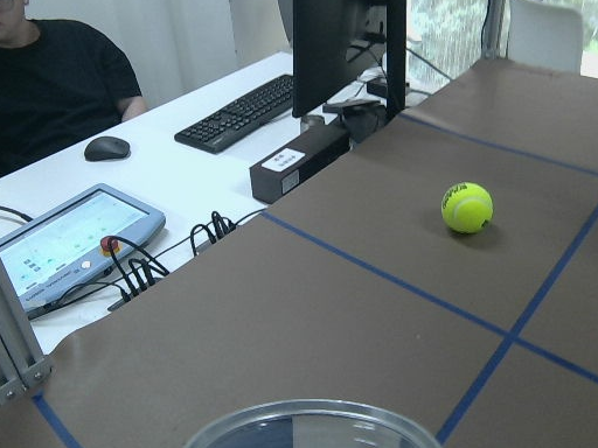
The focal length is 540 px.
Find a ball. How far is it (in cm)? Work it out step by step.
Location: (467, 202)
Edge pixels: (442, 207), (492, 207)
Size in pixels = 492 − 442 = 50 px
Actual size ≈ 6.5 cm
Distance = focal length × actual size ÷ size in pixels = 540 × 6.5 ÷ 50 = 70.2 cm
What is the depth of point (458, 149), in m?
0.96
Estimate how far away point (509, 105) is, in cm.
108.9
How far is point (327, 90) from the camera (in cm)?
111.5
